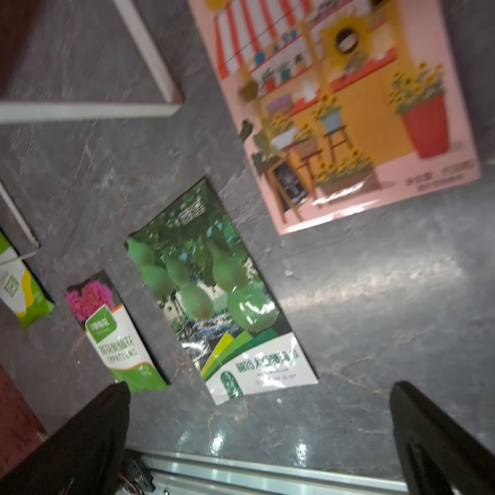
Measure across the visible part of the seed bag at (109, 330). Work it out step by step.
True size ≈ 14.9 cm
Edge pixels: (83, 281), (142, 391)
Apparent size = √((142 − 83)² + (391 − 281)²) = 125 px
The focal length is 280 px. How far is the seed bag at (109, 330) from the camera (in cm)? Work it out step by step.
Distance = focal length × true size ÷ apparent size = 280 × 14.9 ÷ 125 = 33.4 cm
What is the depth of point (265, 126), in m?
0.17
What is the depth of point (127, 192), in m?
0.25
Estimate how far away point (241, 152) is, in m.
0.19
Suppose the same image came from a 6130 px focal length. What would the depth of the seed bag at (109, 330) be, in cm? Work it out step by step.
Distance = focal length × true size ÷ apparent size = 6130 × 14.9 ÷ 125 = 730.7 cm
